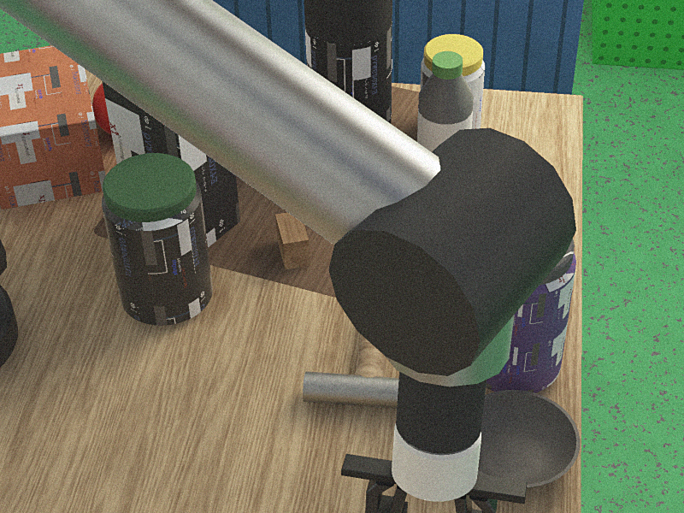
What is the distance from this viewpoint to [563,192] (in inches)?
28.57

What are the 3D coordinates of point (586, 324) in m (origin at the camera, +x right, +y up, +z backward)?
(0.434, -0.121, -2.234)

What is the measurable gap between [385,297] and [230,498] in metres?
0.388

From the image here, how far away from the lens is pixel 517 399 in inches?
42.51

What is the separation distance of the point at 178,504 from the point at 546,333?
13.23 inches

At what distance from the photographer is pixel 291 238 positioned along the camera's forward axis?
1.213 meters

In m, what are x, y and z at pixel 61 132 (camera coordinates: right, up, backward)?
(-0.281, 0.124, -1.259)

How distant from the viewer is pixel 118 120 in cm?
118.9

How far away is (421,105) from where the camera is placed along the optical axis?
1257 mm

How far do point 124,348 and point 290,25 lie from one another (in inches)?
31.63

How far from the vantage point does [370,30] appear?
4.043 feet

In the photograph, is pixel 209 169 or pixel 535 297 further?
pixel 209 169

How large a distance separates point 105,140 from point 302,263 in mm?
303

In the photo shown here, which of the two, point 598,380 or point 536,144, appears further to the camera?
point 598,380

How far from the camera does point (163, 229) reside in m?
1.092

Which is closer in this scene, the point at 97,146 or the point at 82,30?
the point at 82,30

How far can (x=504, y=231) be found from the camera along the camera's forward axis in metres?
0.691
